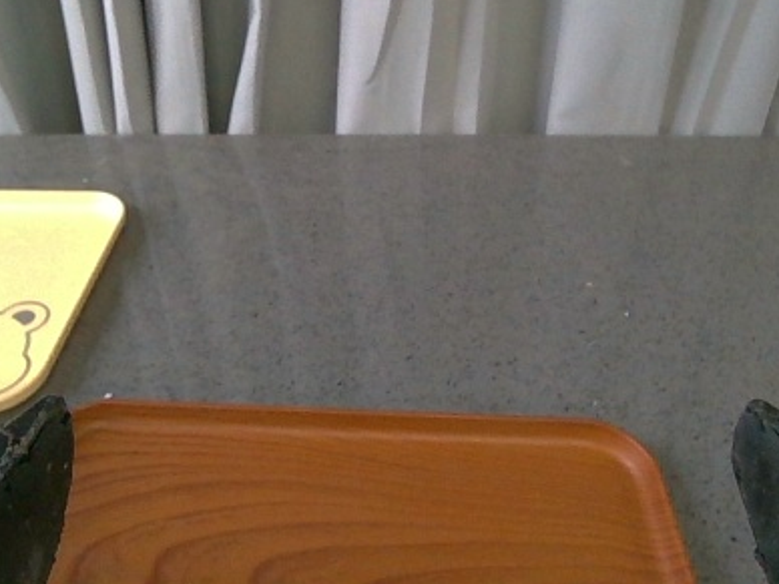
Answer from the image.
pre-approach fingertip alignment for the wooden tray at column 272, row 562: left 37 mm; down 227 mm
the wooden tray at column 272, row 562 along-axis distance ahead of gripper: 156 mm
